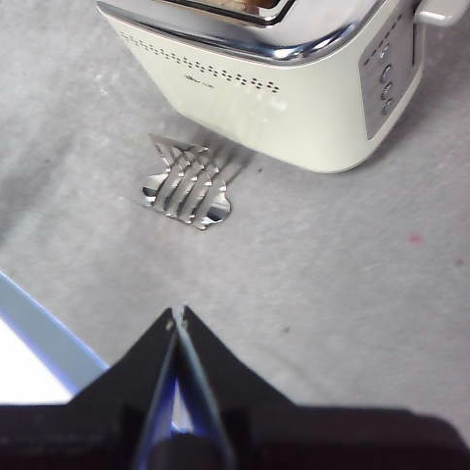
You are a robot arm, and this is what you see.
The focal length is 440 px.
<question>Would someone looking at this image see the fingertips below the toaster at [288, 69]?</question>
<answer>yes</answer>
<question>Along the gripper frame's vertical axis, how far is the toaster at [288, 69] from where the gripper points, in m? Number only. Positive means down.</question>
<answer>-0.068</answer>
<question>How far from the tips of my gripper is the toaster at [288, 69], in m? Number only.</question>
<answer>0.220</answer>
